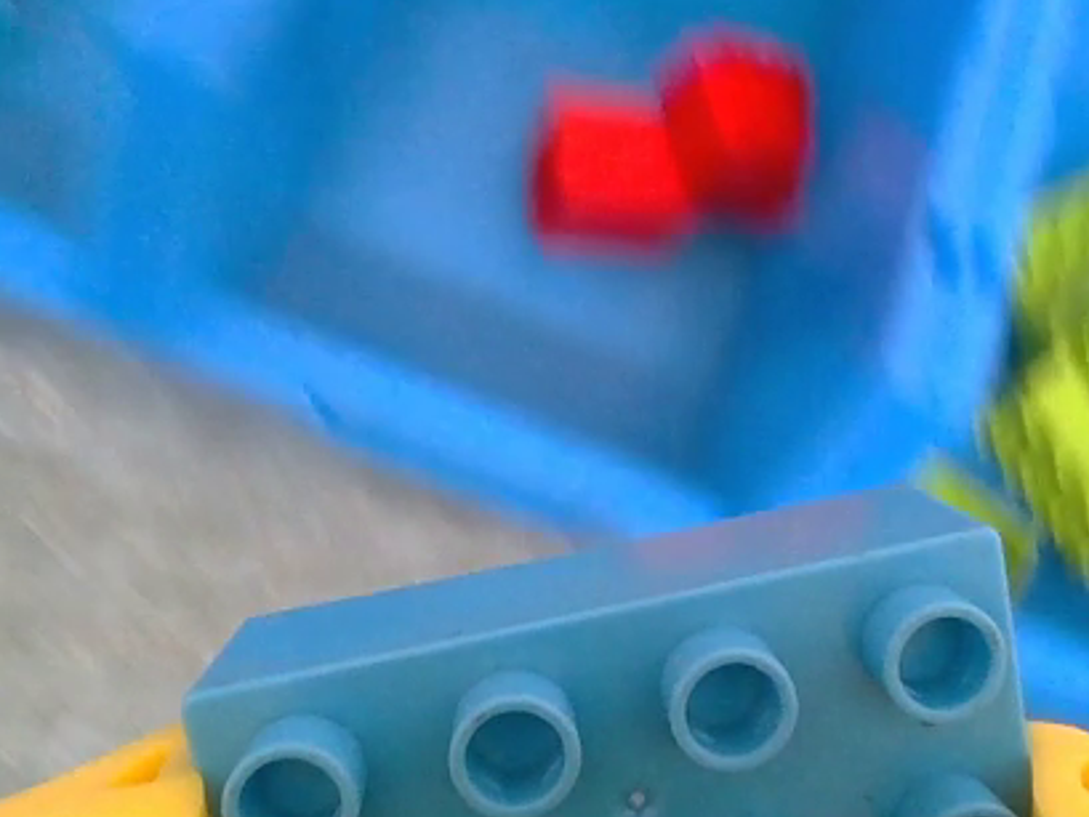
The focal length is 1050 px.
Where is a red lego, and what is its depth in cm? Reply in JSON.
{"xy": [738, 97], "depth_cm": 29.3}
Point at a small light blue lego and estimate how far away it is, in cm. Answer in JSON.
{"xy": [549, 789], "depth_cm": 7.5}
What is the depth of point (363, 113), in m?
0.300
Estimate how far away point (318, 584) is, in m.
0.272
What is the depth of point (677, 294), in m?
0.316
